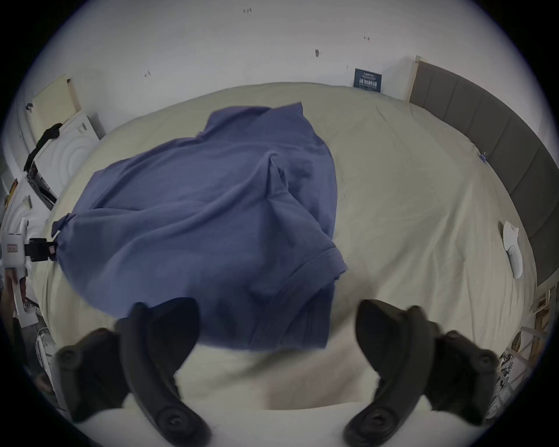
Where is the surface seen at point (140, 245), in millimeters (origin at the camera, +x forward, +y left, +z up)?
(149, 164, -25)

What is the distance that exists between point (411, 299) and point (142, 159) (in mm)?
476

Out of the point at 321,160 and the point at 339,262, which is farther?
the point at 321,160

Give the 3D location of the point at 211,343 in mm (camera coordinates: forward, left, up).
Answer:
(107, 57, -100)

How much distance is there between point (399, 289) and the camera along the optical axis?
0.127 meters

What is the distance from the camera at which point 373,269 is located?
0.141 m

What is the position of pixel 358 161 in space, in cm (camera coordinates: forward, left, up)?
(22.8, -12.3, 9.7)

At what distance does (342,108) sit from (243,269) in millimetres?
472

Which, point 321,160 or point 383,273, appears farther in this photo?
point 321,160

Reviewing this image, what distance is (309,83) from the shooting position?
2.019ft

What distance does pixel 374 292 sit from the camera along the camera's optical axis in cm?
12.9

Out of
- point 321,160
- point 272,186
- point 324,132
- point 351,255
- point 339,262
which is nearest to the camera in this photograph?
point 339,262

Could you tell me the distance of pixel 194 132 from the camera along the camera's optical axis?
0.314 metres

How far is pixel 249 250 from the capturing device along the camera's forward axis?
0.150 metres

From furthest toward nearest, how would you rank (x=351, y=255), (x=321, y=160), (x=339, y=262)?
(x=321, y=160), (x=351, y=255), (x=339, y=262)

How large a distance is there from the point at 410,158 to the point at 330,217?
0.242 metres

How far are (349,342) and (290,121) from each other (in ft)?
1.048

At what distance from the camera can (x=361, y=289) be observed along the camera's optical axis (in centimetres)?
13.2

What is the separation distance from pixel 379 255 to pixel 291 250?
0.095m

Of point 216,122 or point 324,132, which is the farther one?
point 324,132

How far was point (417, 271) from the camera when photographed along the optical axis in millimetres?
134

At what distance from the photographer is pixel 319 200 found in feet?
0.588

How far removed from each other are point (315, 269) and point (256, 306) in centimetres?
5.6
